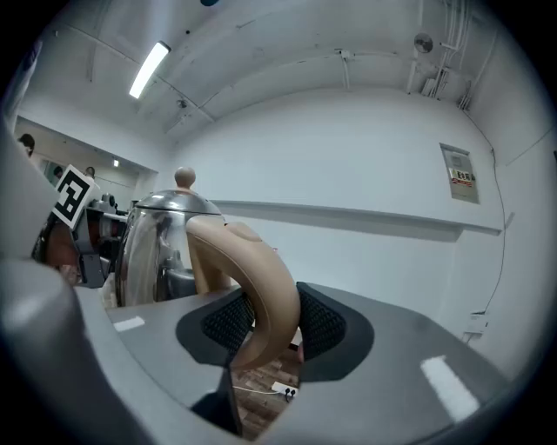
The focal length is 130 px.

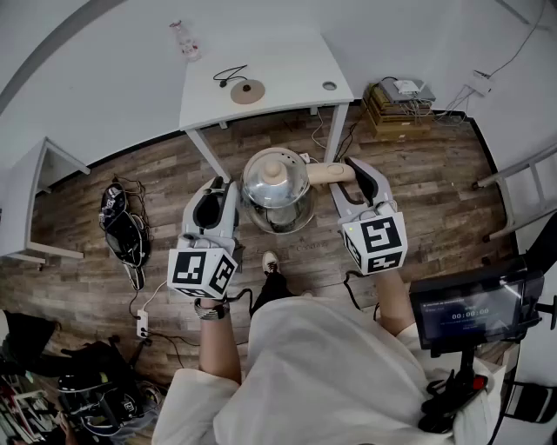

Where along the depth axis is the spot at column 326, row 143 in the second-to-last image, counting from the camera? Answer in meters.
roughly 1.09m
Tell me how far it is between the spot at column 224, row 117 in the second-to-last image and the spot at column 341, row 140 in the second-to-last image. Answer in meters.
roughly 2.09m
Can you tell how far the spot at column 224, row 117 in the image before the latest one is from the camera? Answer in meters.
roughly 1.89m
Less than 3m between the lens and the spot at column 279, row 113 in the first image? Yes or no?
yes
